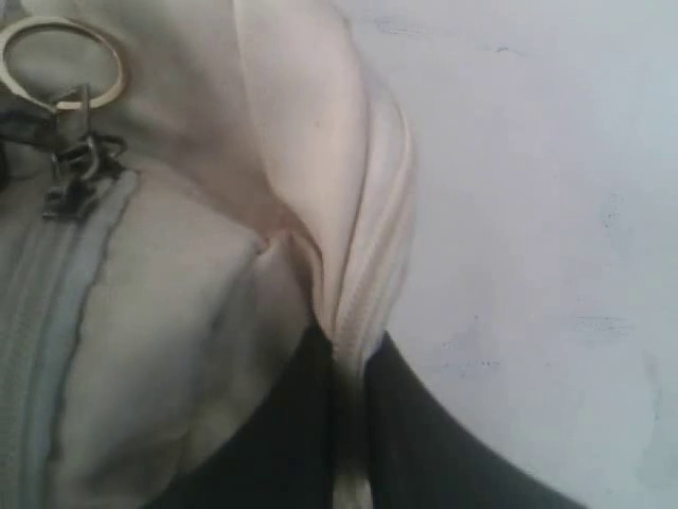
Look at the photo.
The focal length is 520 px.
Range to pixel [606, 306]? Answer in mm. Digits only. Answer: 243
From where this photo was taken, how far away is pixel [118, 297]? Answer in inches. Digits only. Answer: 6.6
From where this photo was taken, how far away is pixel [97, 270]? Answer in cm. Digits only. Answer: 16.9
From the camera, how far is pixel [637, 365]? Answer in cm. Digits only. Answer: 24.5
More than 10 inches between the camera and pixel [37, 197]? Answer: No.
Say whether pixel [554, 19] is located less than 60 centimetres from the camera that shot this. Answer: Yes.
